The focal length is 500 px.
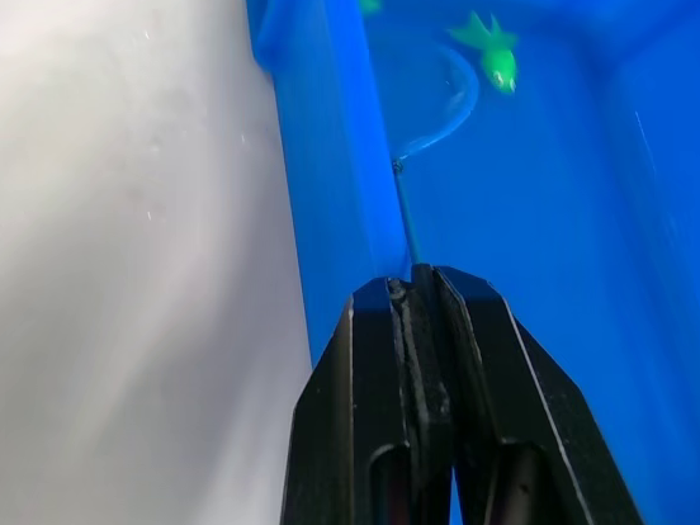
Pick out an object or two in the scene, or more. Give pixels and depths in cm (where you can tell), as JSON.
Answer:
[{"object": "blue-rimmed hoop net", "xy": [447, 95]}, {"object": "tiny green fish", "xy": [488, 46], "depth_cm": 23.2}]

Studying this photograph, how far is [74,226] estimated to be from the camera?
6.45 inches

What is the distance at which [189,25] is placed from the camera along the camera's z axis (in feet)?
0.66

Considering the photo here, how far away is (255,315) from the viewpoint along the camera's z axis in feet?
0.58

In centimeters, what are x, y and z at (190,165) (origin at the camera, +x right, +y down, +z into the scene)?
(-5.8, -3.6, 18.5)

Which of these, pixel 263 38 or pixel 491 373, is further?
pixel 263 38

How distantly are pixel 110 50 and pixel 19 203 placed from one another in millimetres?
68

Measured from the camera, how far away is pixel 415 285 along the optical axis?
0.284 ft

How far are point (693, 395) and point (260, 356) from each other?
20.6cm

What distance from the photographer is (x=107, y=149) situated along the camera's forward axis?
0.574ft

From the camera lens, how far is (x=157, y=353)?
0.16 metres

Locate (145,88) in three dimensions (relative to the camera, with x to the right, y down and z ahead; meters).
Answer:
(-0.076, -0.065, 0.187)

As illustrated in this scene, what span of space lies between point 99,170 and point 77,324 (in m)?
0.05

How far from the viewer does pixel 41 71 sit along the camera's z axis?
6.84 inches

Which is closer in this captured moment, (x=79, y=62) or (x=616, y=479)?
(x=616, y=479)

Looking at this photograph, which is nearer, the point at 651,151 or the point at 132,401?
the point at 132,401

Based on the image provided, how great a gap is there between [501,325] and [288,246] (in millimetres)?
127

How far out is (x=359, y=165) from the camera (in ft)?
0.36
